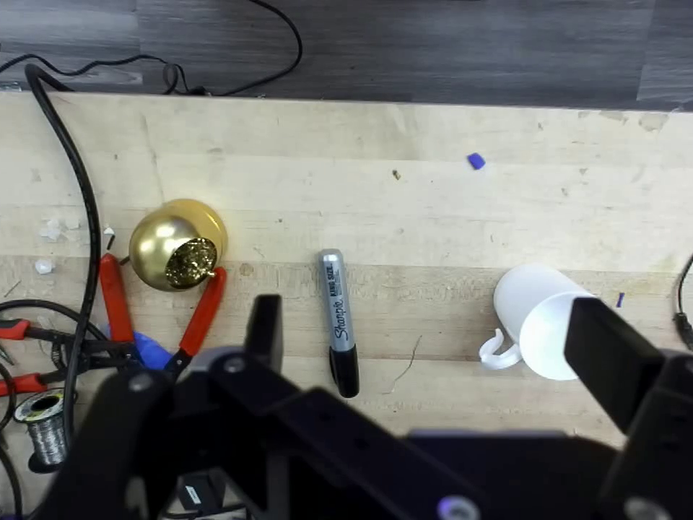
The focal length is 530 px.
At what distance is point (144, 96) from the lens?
1.367 feet

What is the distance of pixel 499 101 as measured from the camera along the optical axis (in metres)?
1.254

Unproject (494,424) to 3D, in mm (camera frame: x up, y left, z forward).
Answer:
(-160, -143, 522)

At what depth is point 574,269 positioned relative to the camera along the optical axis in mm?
472

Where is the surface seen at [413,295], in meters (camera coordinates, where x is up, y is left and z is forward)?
(-0.031, -0.059, 0.476)

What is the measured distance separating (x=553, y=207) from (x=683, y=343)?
0.611 ft

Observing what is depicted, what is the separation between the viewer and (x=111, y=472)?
0.082m

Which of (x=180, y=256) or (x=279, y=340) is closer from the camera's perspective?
(x=279, y=340)

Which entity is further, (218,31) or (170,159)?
(218,31)

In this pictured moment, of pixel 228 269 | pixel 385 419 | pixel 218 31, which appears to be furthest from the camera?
pixel 218 31

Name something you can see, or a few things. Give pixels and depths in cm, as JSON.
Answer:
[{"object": "white cup", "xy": [530, 296], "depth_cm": 40.8}, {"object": "solder spool", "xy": [46, 426], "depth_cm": 44.6}, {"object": "marker", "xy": [338, 311], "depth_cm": 45.6}, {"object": "gold ball-shaped tip cleaner", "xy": [169, 242], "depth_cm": 38.6}, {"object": "light-wood counter", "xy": [367, 195], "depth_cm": 44.6}]

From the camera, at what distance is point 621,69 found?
1.244m

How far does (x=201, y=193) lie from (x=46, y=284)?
6.48 inches

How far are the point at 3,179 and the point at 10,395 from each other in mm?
191

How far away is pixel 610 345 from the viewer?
138 millimetres

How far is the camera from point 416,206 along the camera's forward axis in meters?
0.450

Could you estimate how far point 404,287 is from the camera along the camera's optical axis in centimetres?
47.3

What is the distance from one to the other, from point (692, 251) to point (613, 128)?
13.4cm
